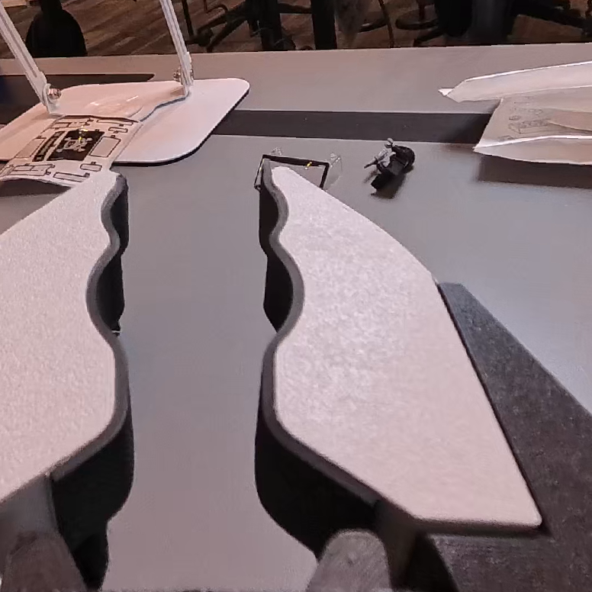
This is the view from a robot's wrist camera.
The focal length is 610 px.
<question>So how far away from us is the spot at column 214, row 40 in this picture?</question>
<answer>285.9 cm.</answer>
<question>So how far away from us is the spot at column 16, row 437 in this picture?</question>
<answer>6.9 cm.</answer>
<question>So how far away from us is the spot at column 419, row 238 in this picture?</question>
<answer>33.6 cm.</answer>
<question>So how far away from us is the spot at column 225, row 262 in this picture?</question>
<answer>33.6 cm.</answer>
